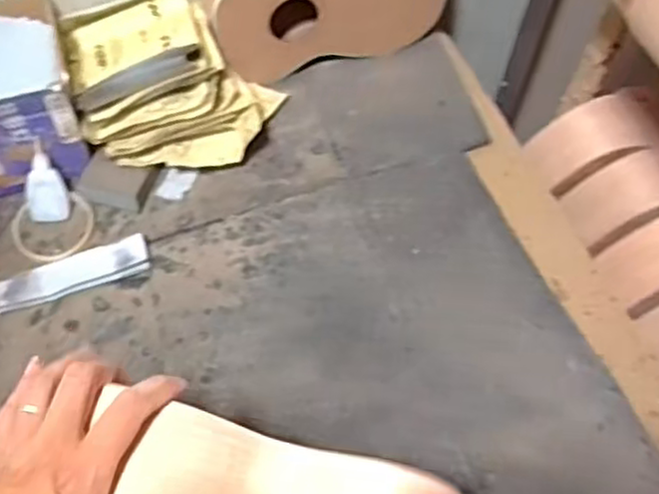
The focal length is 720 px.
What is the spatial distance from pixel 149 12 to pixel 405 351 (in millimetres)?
463

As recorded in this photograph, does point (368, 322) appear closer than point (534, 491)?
No

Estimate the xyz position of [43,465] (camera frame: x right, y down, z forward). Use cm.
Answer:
(-15.1, 11.6, 37.1)

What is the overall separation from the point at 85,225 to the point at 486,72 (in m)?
0.624

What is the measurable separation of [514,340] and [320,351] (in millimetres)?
177

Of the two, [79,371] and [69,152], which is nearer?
[79,371]

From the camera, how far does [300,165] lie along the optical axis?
31.37 inches

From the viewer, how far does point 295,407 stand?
66.3 centimetres

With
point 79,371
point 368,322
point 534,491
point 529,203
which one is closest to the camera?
point 79,371

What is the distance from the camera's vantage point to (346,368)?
2.264 feet

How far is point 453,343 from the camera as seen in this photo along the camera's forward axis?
690mm

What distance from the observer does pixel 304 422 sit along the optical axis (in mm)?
661

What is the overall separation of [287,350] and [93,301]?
20.0cm

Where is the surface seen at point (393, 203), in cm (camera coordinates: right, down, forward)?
(6.6, -4.7, 77.7)

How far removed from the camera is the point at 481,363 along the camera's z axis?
2.216 feet

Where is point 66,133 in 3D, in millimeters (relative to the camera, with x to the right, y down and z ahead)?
(-270, -117, 718)

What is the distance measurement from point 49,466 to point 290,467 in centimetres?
14.1

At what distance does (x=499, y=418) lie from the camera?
0.658 m

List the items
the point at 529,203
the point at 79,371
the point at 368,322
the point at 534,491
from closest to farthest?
the point at 79,371 < the point at 534,491 < the point at 368,322 < the point at 529,203

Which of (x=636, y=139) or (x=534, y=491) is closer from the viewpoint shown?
(x=534, y=491)

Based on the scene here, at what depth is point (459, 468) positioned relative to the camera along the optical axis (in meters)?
0.643

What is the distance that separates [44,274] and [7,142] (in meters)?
0.138

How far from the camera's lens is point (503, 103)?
45.75 inches
